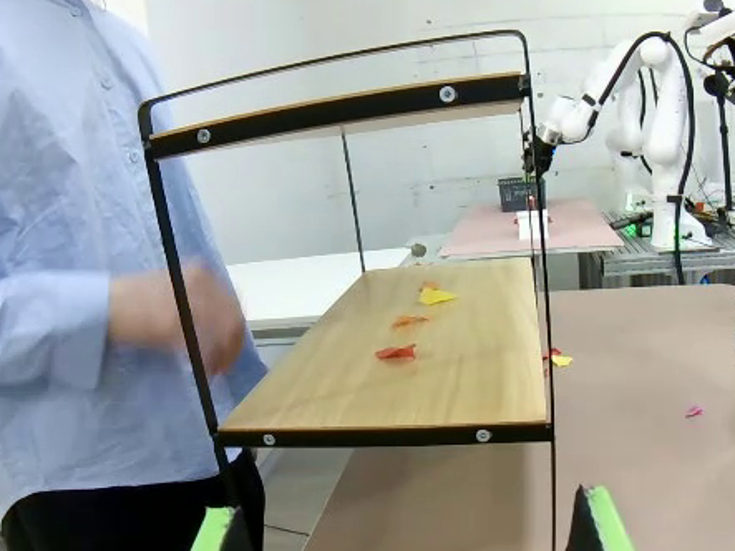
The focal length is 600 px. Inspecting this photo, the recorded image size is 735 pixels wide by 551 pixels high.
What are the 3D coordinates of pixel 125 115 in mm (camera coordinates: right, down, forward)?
(-249, -171, 575)

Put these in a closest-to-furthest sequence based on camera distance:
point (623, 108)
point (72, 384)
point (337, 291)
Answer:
1. point (72, 384)
2. point (337, 291)
3. point (623, 108)

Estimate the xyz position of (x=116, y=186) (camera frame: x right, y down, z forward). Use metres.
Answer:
(-0.237, -0.089, 0.535)

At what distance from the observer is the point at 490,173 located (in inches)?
133.10

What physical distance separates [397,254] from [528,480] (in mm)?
1136

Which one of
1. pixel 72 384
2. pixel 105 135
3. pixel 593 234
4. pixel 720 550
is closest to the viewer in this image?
pixel 720 550

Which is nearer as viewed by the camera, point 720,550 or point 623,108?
point 720,550

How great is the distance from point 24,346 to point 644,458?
0.553 metres

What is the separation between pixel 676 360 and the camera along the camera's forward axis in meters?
0.712

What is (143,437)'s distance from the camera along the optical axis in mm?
508

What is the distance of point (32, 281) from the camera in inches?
16.51

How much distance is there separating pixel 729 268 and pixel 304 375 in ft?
6.553

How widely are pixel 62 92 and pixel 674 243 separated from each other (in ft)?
5.872

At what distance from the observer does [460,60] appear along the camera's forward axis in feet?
10.632

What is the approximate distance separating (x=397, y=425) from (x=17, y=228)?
0.365 meters

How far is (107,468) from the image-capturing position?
487 mm

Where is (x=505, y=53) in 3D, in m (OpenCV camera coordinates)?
(0.764, -1.264, 3.178)

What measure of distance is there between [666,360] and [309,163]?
2752 millimetres

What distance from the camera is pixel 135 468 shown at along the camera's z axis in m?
0.501

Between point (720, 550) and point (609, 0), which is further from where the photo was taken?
point (609, 0)

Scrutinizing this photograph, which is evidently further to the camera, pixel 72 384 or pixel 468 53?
pixel 468 53

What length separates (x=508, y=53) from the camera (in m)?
3.177

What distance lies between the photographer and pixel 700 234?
178.2cm
